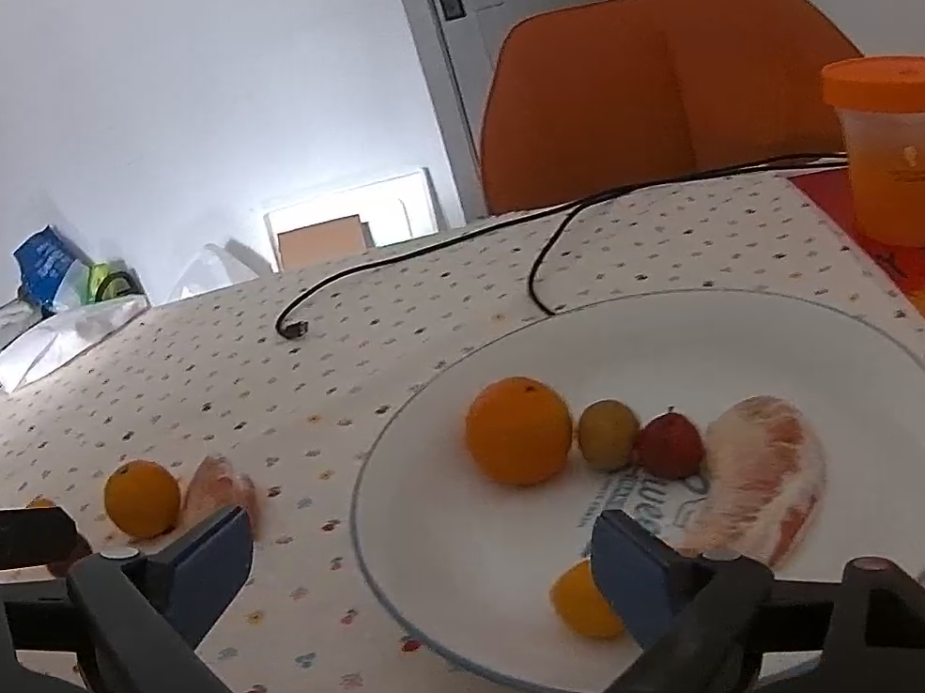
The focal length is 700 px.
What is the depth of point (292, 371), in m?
0.43
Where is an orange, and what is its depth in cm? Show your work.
Pixel: (520, 427)
Edges: (465, 431), (573, 431)
Size in the image = 573 - 465 = 108 px
Physical size ~ 4.1 cm
Distance = focal length * physical size / size in the image = 700 * 4.1 / 108 = 26.6 cm
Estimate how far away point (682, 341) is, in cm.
28.8
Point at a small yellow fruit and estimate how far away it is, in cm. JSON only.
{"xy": [578, 601], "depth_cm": 18.6}
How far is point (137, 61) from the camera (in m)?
1.69
